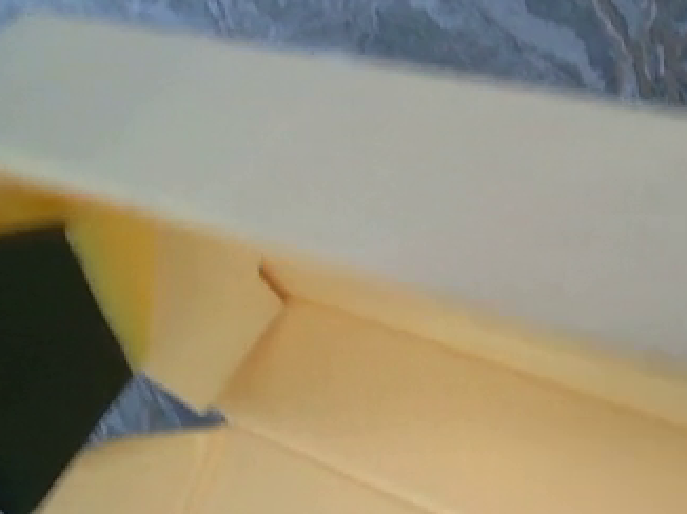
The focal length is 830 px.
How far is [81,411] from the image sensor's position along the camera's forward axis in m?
0.167

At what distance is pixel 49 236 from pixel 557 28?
0.616ft

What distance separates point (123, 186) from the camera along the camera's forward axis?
0.125 meters

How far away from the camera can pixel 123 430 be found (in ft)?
1.047

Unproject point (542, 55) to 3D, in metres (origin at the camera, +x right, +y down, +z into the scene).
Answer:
(0.067, -0.067, 0.276)

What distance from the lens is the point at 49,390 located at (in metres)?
0.160

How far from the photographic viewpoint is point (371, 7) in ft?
1.058

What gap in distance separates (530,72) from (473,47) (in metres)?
0.026

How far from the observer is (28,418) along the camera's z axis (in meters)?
0.157

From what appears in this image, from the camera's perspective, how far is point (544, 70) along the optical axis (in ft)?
0.897

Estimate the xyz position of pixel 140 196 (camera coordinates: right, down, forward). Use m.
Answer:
(-0.028, -0.008, 0.122)

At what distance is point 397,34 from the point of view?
1.022 feet

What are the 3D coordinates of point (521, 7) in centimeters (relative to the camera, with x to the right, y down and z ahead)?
(6.2, -8.5, 28.7)

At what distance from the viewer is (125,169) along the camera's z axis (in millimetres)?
127
